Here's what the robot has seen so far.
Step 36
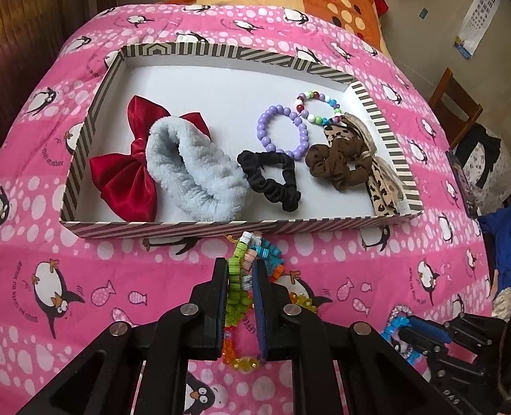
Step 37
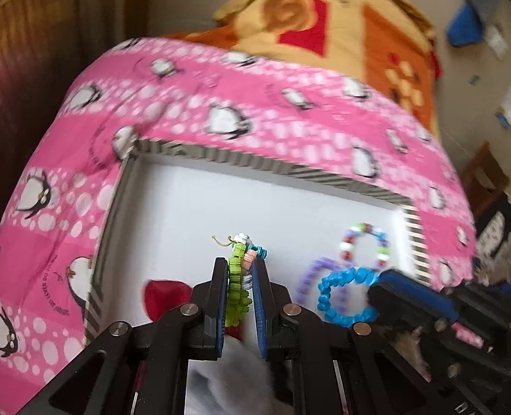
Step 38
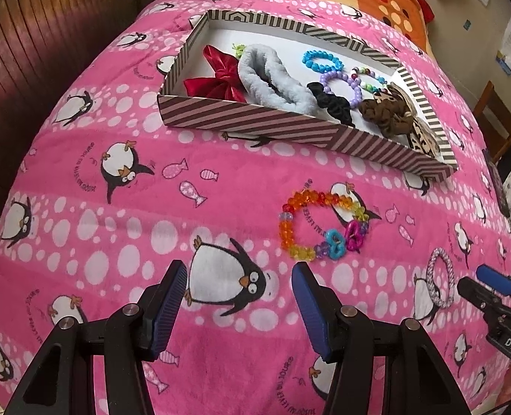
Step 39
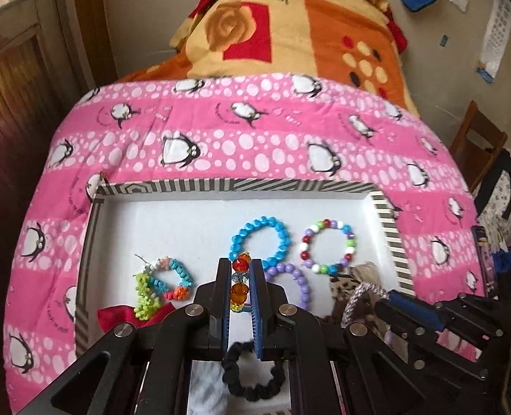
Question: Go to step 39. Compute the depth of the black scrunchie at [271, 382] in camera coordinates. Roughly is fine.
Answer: 153 mm

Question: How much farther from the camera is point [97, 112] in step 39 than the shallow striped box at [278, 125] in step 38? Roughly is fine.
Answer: 103 mm

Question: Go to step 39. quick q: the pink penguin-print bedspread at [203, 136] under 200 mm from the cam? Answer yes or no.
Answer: no

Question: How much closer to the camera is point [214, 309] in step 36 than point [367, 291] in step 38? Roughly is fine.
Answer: 77 mm

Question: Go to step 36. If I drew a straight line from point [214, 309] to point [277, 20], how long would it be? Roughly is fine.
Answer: 466 mm

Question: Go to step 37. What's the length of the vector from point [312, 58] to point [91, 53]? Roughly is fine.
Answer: 459 mm

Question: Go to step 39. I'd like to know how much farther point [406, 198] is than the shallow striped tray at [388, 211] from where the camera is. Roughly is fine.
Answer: 65 mm

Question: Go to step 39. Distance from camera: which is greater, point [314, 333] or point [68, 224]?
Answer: point [68, 224]

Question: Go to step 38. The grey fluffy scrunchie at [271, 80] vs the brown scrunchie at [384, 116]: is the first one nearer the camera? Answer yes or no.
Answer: yes

